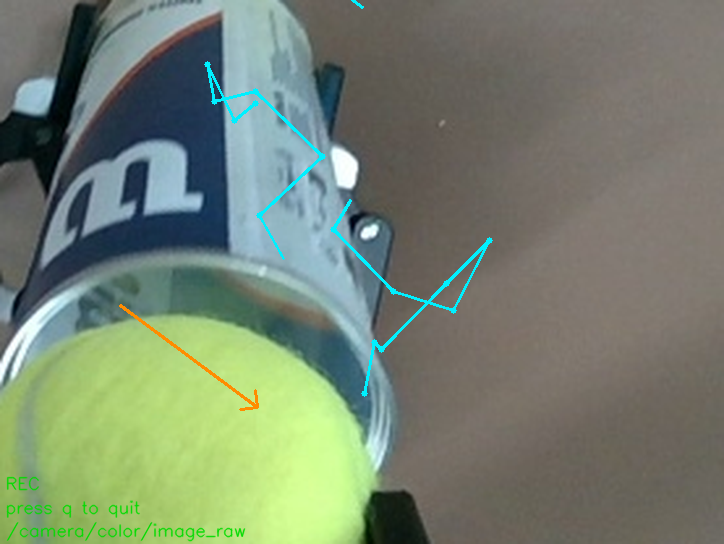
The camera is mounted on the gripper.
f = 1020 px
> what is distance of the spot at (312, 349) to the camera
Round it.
19 centimetres
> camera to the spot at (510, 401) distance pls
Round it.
50 centimetres
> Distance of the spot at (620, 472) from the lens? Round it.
54 centimetres
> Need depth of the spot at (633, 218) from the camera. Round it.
44 centimetres
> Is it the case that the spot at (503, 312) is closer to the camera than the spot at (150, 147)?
no
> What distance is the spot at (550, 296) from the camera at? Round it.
46 centimetres
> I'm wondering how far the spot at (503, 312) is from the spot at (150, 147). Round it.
27 centimetres
